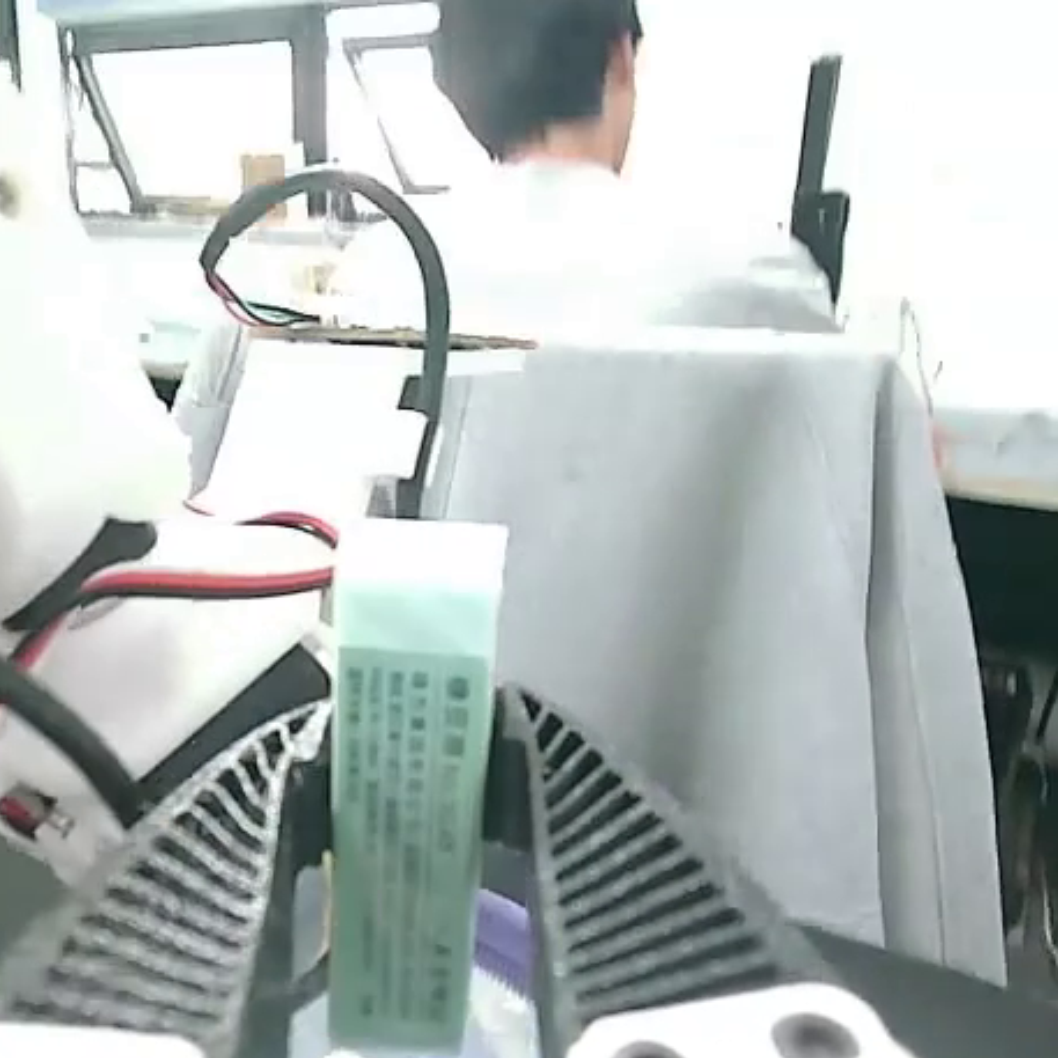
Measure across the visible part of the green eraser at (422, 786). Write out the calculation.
True size ≈ 1.8 cm
Edges: (332, 780), (484, 791)
Apparent size = √((484 - 332)² + (791 - 780)²) = 152 px
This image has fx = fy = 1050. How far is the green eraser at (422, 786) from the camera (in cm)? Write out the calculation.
Distance = focal length × true size / apparent size = 1050 × 1.8 / 152 = 12.4 cm
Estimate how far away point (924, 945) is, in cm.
62.5
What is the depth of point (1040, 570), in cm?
156.3
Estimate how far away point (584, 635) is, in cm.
62.2
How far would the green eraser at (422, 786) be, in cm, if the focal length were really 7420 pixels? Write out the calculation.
Distance = focal length × true size / apparent size = 7420 × 1.8 / 152 = 87.9 cm
